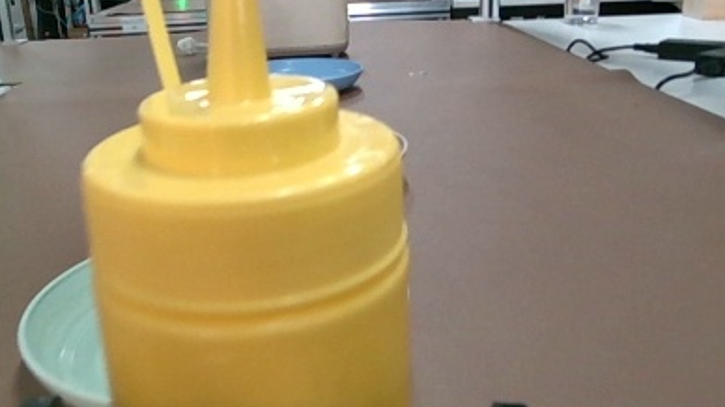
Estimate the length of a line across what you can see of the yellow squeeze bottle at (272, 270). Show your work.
Real span ≈ 5.6 cm
Edges: (97, 285), (406, 260)
Apparent span = √((406 - 97)² + (285 - 260)²) = 310 px
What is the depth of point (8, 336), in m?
0.398
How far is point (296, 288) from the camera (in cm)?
11.7
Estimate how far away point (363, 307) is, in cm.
12.6
